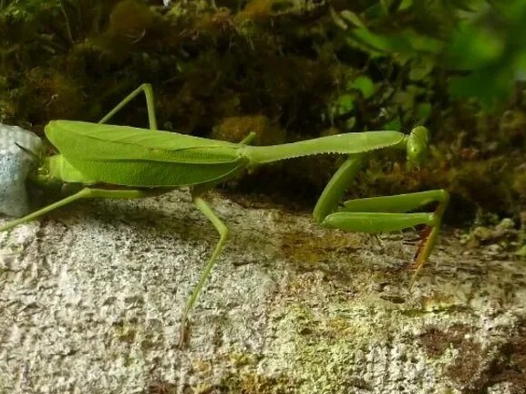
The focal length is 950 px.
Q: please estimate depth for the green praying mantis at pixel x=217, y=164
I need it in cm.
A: 21.0 centimeters
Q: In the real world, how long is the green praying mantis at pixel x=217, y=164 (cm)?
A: 8.9 centimeters
